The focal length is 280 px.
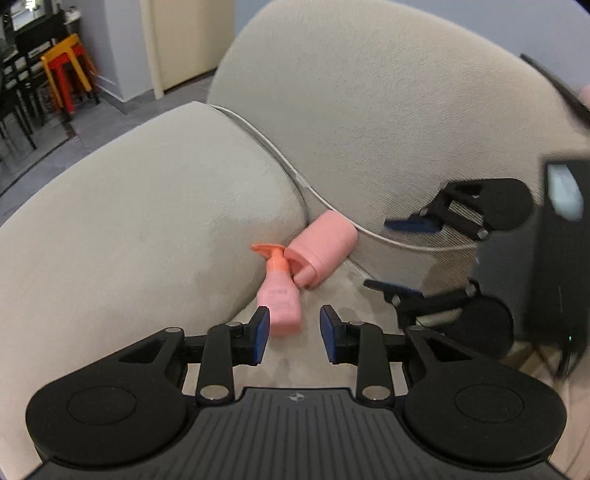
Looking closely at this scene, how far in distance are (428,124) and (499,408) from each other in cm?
22.1

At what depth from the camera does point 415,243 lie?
0.845ft

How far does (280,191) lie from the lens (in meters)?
0.324

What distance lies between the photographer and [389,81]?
0.205 metres

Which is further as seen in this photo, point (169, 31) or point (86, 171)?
point (169, 31)

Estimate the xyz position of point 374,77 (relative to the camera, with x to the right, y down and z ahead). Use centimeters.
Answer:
(7.2, -15.4, 21.2)

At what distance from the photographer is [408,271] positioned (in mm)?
273

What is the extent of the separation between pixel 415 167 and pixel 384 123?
4.9cm

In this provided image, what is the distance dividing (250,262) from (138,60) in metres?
1.624

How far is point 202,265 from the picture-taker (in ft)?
0.863

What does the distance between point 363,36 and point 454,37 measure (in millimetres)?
88

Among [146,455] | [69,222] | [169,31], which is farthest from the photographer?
[169,31]

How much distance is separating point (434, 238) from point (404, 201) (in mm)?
47

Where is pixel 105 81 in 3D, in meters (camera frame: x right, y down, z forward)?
(-1.266, -1.095, 1.271)

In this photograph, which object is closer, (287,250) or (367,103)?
(367,103)

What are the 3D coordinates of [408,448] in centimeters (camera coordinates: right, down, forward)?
(2.3, 4.1, 4.1)

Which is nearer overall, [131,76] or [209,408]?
[209,408]

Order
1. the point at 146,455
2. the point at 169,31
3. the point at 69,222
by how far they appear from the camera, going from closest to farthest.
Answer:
the point at 146,455, the point at 69,222, the point at 169,31

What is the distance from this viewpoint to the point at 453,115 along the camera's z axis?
0.603 ft

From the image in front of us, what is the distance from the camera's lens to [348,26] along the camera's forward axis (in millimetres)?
209

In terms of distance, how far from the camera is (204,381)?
0.211 ft

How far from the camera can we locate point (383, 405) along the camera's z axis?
56 millimetres

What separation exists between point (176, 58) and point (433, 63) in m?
1.795
